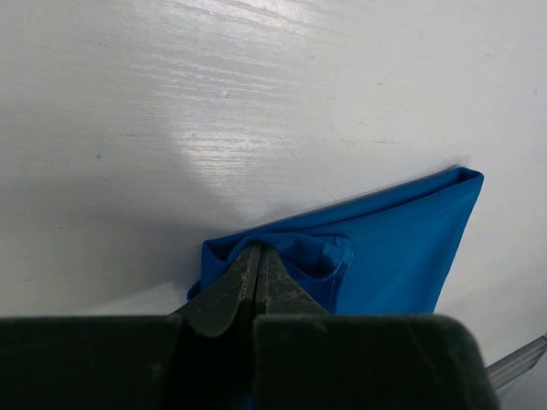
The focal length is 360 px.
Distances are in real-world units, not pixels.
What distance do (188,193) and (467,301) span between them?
0.300 m

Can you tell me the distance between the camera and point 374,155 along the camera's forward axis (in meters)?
0.164

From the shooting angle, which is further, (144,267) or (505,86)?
(505,86)

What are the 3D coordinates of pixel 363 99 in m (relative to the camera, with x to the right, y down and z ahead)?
(0.036, -0.043, 0.145)

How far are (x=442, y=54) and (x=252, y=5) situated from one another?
0.093m

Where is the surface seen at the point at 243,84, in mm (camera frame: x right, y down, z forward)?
(-10, -39, 117)

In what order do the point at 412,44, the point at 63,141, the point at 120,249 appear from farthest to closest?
the point at 412,44, the point at 120,249, the point at 63,141

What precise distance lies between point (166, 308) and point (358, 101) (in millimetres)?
115

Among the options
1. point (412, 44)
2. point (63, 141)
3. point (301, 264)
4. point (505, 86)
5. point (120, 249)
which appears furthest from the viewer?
point (505, 86)

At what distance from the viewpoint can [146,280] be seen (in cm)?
13.4

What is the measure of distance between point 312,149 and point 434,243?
0.124 m

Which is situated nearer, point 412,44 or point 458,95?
point 412,44

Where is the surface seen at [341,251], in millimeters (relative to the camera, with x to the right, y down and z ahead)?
(34, 23, 176)

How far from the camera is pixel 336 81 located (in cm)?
13.4

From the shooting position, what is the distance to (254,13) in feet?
0.352

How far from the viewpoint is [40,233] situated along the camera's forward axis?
107mm

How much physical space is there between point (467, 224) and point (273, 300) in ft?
0.690

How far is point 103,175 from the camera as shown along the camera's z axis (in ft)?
0.355

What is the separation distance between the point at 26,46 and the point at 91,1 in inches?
0.74

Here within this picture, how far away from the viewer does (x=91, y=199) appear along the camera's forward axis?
0.110 m

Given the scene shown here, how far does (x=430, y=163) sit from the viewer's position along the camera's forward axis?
189 mm

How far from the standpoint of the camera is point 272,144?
0.133 metres

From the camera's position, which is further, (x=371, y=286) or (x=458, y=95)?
(x=371, y=286)
